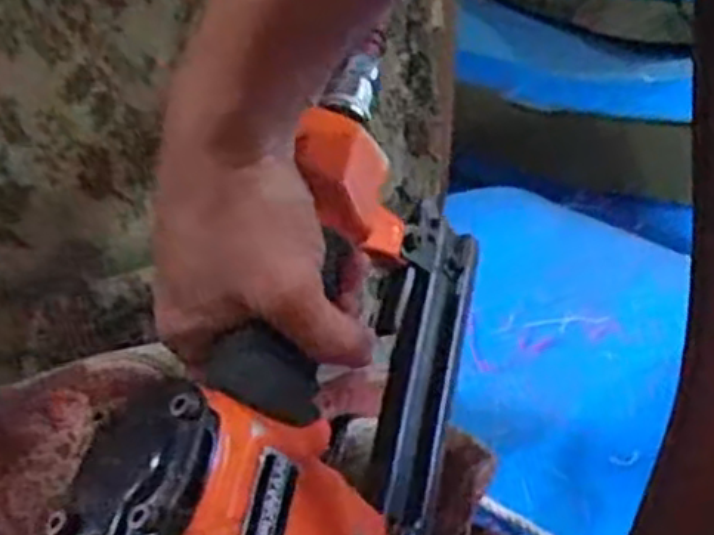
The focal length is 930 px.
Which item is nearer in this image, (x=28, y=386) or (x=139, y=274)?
(x=28, y=386)

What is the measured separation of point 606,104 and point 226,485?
65.6 centimetres

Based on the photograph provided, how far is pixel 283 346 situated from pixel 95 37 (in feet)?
0.57

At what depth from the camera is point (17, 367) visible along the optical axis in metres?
0.44

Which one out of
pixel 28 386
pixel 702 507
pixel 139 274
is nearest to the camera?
pixel 702 507

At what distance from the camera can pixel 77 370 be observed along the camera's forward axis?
42.3cm

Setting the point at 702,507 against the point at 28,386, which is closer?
the point at 702,507

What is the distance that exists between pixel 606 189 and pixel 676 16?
0.17 m

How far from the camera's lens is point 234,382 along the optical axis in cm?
35.4

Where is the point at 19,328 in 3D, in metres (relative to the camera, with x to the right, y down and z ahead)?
(-0.145, 0.028, 0.438)

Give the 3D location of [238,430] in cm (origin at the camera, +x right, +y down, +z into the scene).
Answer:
(-3.7, 5.2, 30.6)

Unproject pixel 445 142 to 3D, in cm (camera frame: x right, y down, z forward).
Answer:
(5.2, -7.2, 53.8)

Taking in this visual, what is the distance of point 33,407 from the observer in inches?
16.05

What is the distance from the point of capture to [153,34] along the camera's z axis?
43.9 centimetres

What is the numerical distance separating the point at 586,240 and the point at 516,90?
0.20 meters

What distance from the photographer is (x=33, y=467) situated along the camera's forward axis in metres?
0.41

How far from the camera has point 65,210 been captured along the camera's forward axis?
0.44m

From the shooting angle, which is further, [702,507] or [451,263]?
[451,263]

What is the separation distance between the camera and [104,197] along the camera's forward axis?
0.45 meters

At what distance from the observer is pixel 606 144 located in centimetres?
86.6

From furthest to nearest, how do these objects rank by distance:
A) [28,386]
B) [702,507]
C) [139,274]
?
1. [139,274]
2. [28,386]
3. [702,507]

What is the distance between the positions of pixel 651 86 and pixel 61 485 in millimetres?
619

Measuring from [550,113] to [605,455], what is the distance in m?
0.38
